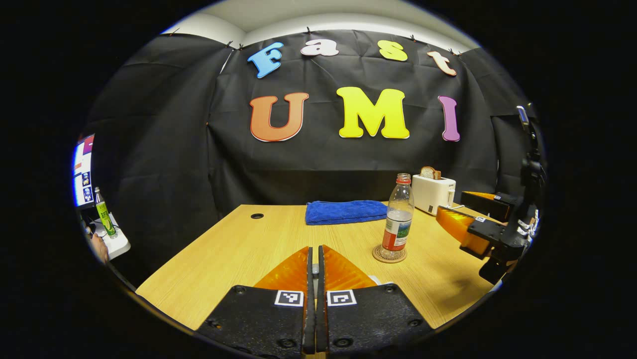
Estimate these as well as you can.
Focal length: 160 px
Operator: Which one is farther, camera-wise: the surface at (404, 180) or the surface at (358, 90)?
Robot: The surface at (358, 90).
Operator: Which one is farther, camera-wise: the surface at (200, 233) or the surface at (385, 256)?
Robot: The surface at (200, 233).
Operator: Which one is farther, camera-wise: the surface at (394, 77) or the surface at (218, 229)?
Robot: The surface at (394, 77).
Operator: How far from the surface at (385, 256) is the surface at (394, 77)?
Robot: 908mm.
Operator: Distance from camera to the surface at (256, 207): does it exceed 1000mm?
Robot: No.
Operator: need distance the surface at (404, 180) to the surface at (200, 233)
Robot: 927mm.
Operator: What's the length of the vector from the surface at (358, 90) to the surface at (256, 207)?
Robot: 793mm.
